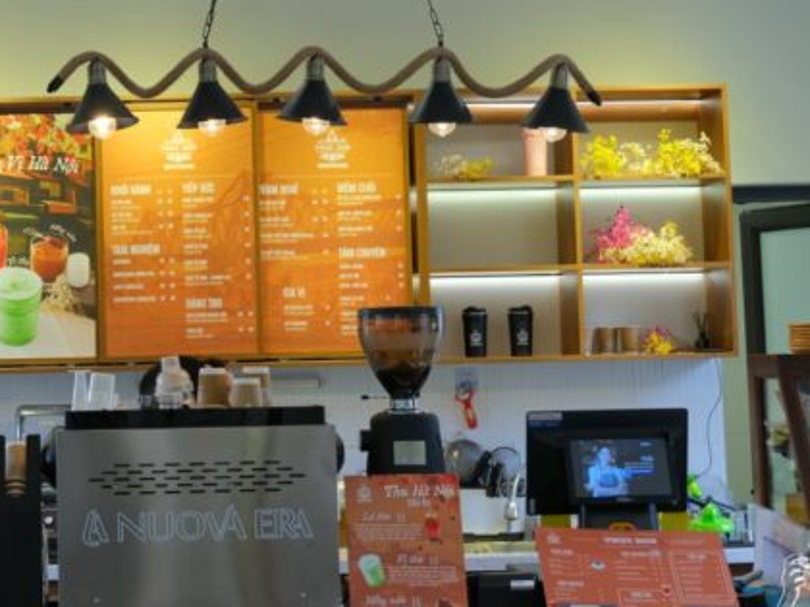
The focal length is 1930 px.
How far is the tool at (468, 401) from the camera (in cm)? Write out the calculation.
Edges: (464, 379), (468, 430)
Real size across the view ≈ 18.0 cm
Size in the image = sqrt((468 - 464)^2 + (430 - 379)^2) = 51 px
Distance from the camera = focal length * real size / size in the image = 1930 * 18.0 / 51 = 681.2 cm
